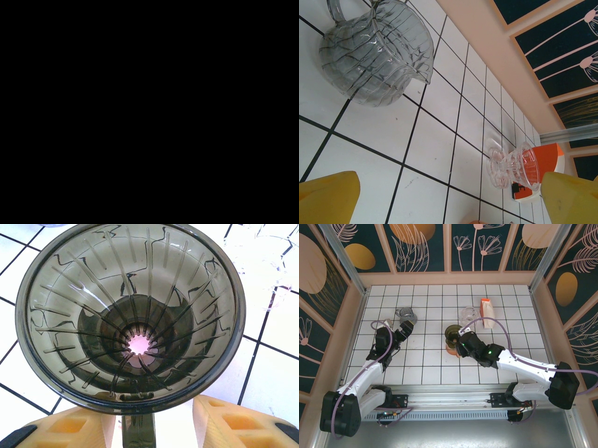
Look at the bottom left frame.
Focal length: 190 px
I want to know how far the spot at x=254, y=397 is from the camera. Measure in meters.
0.224 meters
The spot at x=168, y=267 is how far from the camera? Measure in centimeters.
11.7 centimeters
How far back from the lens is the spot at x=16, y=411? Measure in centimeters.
22.4 centimeters
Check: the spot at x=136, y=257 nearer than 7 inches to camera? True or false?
true
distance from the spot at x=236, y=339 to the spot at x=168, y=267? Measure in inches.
2.6 inches
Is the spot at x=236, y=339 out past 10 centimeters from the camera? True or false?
false
